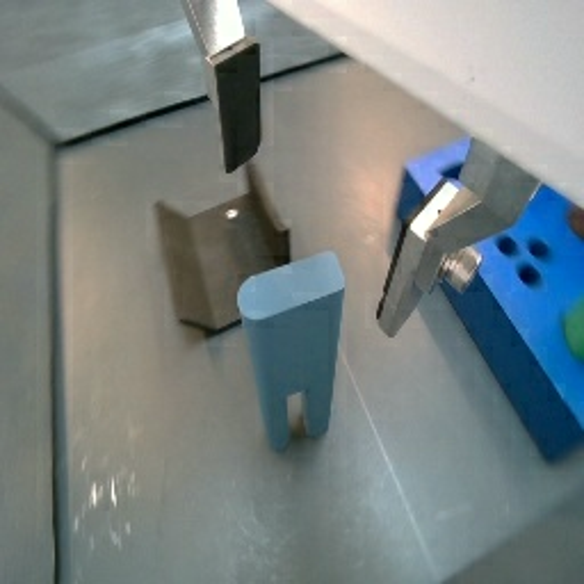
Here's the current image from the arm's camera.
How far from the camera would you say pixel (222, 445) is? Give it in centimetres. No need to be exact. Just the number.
29
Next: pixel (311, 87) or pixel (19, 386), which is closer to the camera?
pixel (19, 386)
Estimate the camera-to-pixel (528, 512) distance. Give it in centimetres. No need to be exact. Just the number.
26
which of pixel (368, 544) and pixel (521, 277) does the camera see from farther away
pixel (521, 277)
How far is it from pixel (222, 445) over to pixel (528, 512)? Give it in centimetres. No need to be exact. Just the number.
23
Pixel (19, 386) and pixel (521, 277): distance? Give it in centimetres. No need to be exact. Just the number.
43
